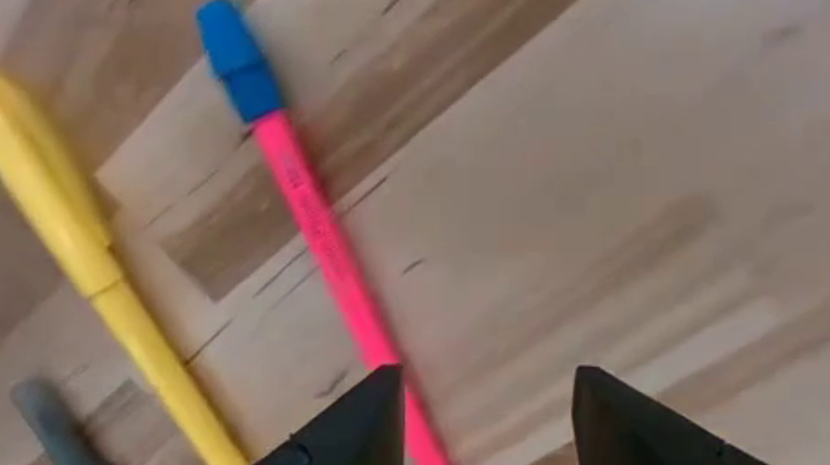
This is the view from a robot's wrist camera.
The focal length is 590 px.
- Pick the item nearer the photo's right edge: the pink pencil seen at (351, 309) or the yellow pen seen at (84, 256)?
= the pink pencil
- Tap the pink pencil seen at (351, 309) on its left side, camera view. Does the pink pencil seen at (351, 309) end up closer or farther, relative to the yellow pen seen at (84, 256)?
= farther
